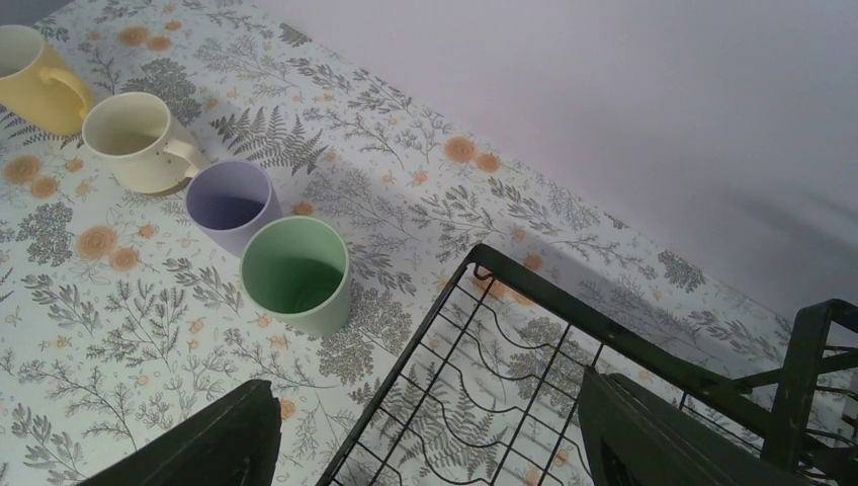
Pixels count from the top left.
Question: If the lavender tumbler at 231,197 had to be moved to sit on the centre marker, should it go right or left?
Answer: right

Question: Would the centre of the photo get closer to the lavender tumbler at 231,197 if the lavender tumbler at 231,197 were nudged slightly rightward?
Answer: yes

